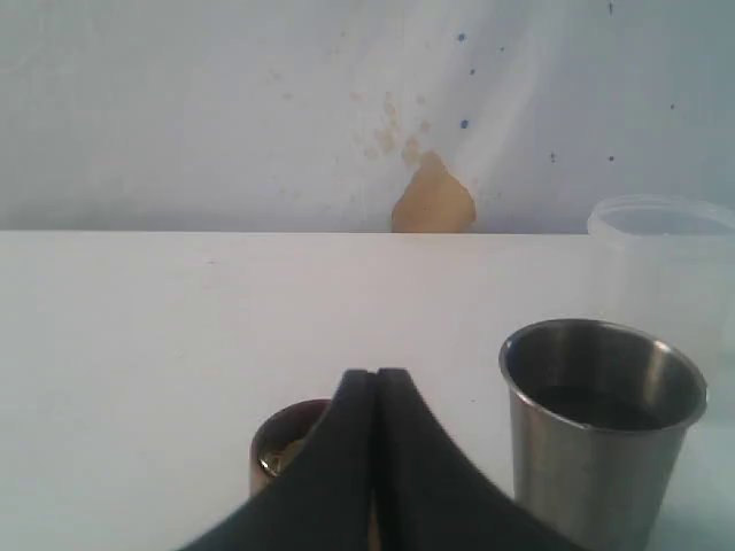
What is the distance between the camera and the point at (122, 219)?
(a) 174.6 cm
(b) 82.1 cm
b
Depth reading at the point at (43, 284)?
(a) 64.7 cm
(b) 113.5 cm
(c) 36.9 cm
a
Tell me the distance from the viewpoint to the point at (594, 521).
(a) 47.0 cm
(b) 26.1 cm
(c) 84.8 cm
b
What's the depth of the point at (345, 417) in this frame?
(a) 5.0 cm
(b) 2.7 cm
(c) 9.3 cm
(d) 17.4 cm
c
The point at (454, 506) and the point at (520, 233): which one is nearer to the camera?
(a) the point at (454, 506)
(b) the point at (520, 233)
a
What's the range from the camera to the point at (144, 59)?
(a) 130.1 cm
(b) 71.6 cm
b
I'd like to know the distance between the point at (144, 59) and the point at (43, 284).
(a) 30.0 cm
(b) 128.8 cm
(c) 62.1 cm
a
